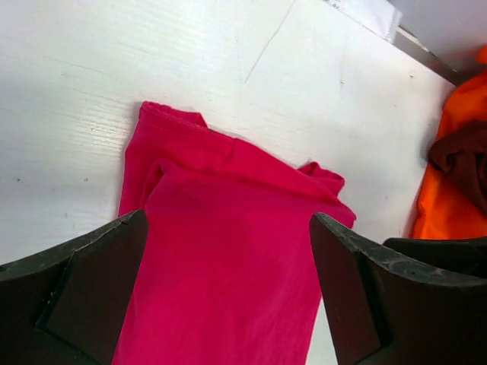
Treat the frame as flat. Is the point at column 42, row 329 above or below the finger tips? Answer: below
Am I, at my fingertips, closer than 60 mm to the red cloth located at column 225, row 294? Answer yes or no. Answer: no
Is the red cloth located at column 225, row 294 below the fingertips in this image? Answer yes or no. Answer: yes
